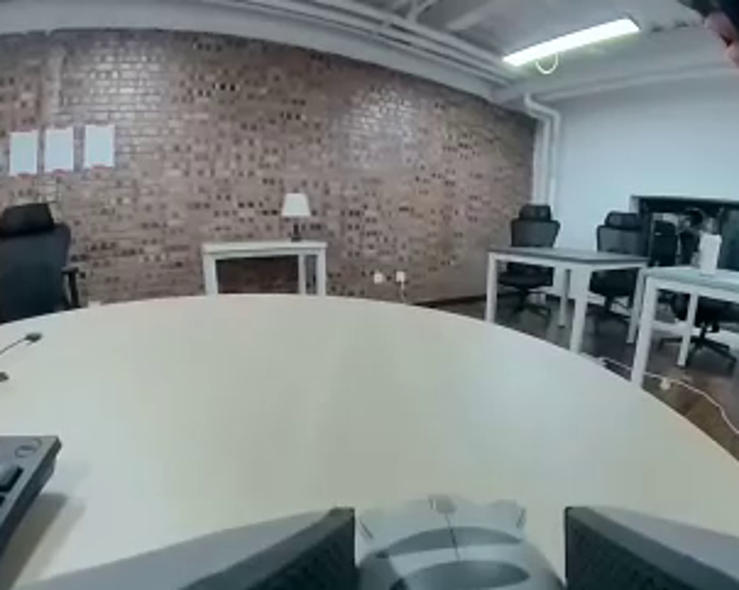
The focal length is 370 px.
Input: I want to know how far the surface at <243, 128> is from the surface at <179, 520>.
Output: Around 3.11 meters.
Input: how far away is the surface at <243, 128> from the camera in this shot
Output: Around 2.79 meters.
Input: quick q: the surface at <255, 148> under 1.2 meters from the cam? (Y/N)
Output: N.
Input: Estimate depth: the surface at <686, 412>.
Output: Around 1.43 meters.
